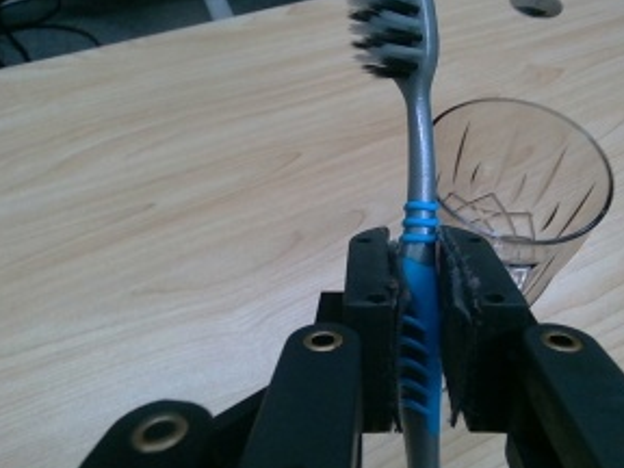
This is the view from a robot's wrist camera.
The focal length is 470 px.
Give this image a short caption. Gripper holding a toothbrush near a glass
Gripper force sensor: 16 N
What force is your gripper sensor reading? My gripper force sensor reads 16 N.
Give me the direct distance from point (144, 18) to the toothbrush seen at (423, 306). 175.4 cm
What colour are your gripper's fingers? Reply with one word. Black
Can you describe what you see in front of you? My gripper is holding a grey and blue toothbrush upright above a light wooden table, with a clear glass standing just behind it.
